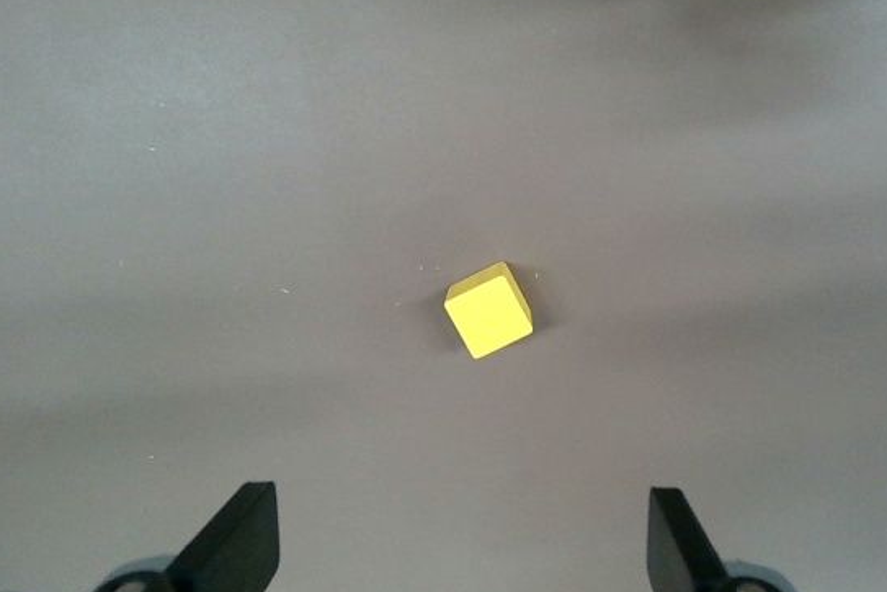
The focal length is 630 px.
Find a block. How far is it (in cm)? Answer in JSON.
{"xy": [489, 309], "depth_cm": 45.6}
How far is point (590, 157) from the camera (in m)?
0.479
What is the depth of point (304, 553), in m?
0.561
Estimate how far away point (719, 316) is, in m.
0.508
